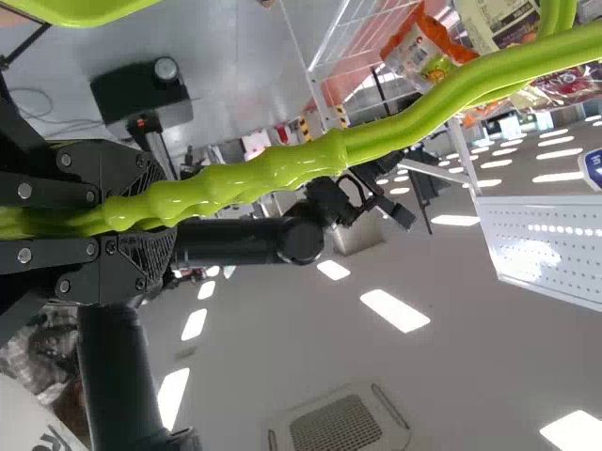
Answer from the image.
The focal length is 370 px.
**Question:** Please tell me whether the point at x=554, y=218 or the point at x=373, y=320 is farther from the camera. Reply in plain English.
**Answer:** Checking the point at x=554, y=218 against the point at x=373, y=320, the farther from the camera turns out to be the point at x=373, y=320.

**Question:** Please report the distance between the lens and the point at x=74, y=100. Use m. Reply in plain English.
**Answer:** The distance between the lens and the point at x=74, y=100 is 2.68 m.

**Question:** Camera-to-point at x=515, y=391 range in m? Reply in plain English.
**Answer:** The camera sees the point at x=515, y=391 at a depth of 2.17 m.

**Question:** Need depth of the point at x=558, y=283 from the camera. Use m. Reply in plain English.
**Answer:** In camera coordinates, the point at x=558, y=283 has a depth of 0.60 m.

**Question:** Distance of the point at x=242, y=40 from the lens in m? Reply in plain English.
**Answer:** In this image, the depth of the point at x=242, y=40 is roughly 2.67 m.

